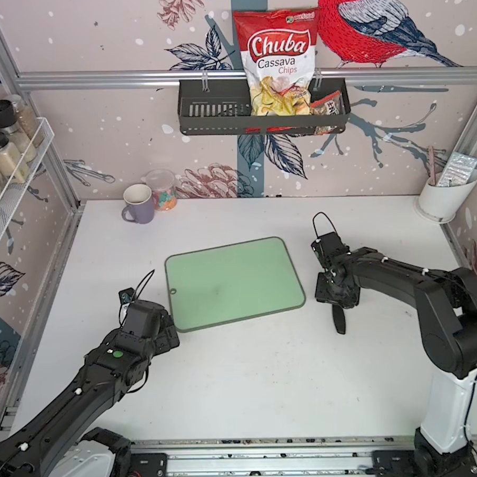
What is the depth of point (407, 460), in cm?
75.1
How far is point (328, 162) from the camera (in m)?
1.20
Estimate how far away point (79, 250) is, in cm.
113.0
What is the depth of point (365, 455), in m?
0.78
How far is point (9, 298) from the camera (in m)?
0.95
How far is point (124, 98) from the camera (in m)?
1.02
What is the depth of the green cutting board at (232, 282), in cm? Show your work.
True size ~ 35.6 cm
Edge pixels: (167, 295), (297, 270)
Size in pixels = sqrt((297 - 167)**2 + (295 - 270)**2) = 132 px
Focal length ~ 380 px
Distance from the camera = focal length * true size / size in pixels = 380 * 35.6 / 132 = 102.5 cm
